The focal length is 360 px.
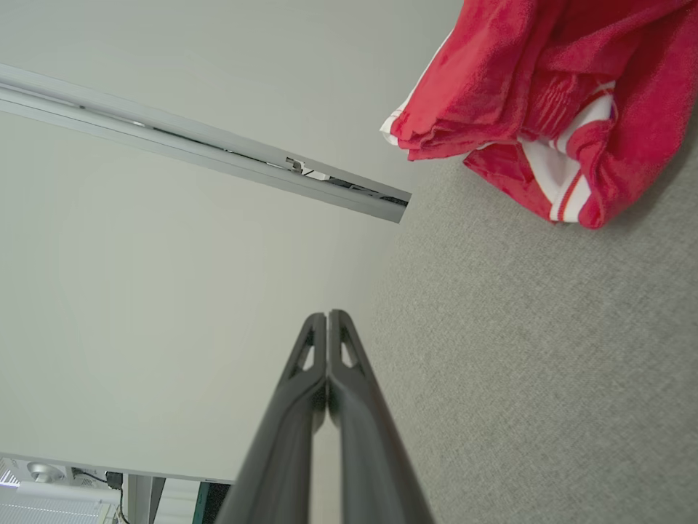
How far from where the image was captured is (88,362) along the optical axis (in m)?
0.802

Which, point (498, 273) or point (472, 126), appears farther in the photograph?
point (498, 273)

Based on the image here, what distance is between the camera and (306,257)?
2.495ft

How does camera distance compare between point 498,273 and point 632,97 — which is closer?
point 632,97

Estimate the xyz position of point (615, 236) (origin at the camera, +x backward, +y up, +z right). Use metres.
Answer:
(-0.170, 0.011, 0.121)

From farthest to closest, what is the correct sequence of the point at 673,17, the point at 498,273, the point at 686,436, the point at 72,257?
the point at 72,257, the point at 498,273, the point at 673,17, the point at 686,436

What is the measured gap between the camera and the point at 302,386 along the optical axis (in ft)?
0.263

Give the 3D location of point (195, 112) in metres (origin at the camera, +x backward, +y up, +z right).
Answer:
(-0.639, 0.265, -0.273)

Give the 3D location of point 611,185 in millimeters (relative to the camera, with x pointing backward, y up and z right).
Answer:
(-161, 32, 112)

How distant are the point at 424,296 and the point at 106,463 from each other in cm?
110.2

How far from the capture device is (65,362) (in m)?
0.794

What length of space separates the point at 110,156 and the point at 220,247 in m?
0.256

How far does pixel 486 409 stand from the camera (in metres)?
0.211

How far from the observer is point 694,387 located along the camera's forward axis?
0.126 meters

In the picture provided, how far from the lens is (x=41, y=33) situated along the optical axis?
1.844ft

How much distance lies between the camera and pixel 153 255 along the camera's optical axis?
2.375ft

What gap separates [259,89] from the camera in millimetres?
634

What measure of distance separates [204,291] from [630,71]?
0.760 metres

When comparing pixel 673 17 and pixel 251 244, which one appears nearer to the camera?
pixel 673 17

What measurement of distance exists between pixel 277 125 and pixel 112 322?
569 mm

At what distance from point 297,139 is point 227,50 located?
0.177m

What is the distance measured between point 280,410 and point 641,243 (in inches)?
6.62

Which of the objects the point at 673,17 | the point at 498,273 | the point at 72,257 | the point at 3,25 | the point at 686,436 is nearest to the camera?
the point at 686,436
